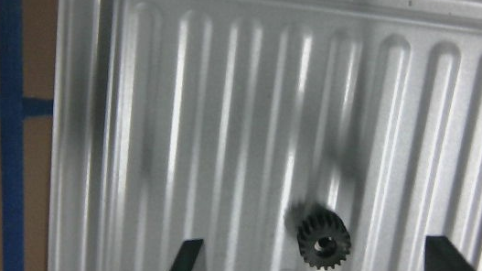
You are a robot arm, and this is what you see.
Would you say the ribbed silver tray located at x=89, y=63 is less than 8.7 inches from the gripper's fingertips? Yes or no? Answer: yes
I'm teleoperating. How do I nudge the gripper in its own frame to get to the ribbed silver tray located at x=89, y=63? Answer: left: 3.5 inches, up: 2.8 inches and forward: 0.7 inches
